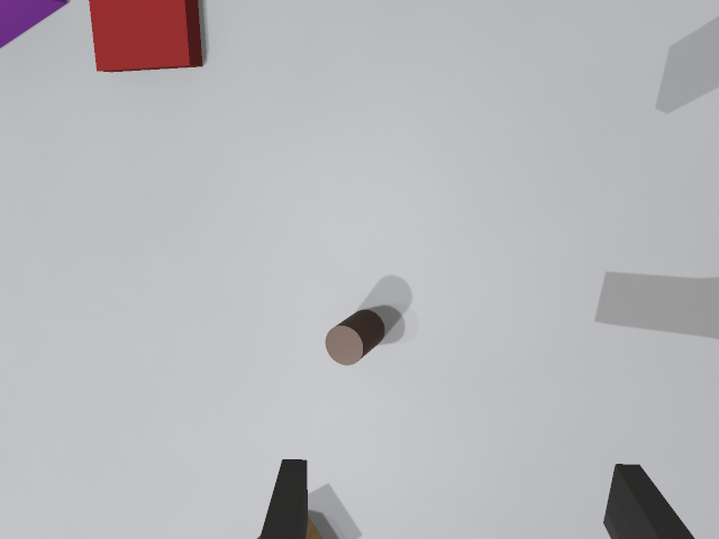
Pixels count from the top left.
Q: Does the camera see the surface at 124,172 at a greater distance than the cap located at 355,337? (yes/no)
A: Yes.
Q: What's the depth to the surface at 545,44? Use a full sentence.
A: The surface at 545,44 appears at a camera distance of 199 mm.
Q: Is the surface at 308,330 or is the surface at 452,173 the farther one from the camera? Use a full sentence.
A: When the surface at 308,330 and the surface at 452,173 are compared by camera distance, the farther is the surface at 308,330.
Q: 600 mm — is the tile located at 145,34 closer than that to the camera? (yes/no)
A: Yes.
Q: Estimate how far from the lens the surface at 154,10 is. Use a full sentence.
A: The surface at 154,10 lies at roughly 249 mm from the camera.
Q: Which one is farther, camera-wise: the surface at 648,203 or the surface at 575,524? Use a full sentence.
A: For the surface at 648,203 versus the surface at 575,524, the deeper object is the surface at 575,524.
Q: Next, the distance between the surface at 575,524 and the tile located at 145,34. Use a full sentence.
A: distance from the surface at 575,524 to the tile located at 145,34 is roughly 260 mm
